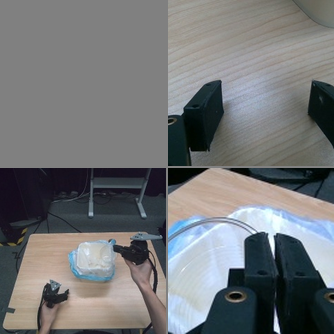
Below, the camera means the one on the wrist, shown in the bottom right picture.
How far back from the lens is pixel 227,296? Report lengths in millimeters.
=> 72
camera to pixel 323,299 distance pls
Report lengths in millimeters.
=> 71
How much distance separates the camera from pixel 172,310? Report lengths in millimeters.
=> 230
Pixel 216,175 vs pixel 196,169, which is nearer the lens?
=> pixel 216,175
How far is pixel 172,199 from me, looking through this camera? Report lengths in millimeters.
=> 618
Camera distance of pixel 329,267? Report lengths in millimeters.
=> 266
